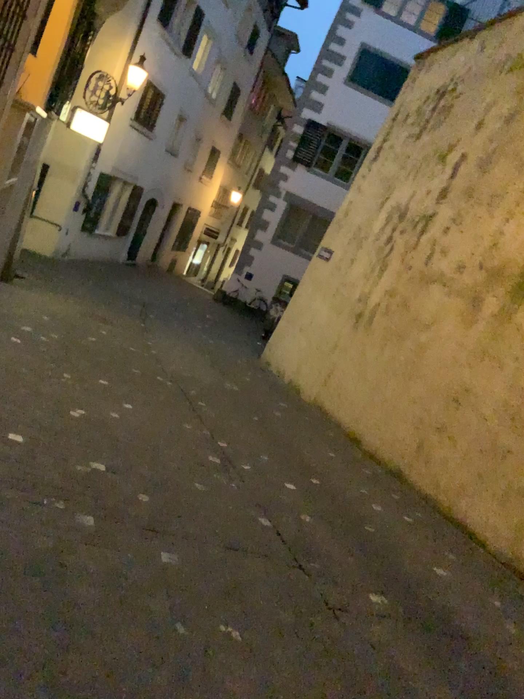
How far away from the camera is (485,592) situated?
4168 millimetres

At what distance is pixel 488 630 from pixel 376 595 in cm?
73

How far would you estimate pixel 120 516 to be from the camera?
9.96ft

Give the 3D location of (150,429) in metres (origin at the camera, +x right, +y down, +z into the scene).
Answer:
(-0.94, 0.73, 4.89)

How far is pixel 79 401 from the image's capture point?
4.67 metres

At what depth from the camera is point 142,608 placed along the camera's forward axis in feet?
7.58

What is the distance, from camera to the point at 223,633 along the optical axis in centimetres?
240

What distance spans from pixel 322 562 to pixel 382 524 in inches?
54.5

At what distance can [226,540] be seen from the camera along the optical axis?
3.36 m

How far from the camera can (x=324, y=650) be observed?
262cm

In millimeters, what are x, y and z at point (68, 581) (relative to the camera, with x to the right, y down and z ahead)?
(-751, 931, 2262)

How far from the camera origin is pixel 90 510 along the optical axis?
2.94 m

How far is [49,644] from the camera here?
1.89 metres

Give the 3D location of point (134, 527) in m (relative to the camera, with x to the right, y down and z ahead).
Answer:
(-0.66, 0.95, 2.99)
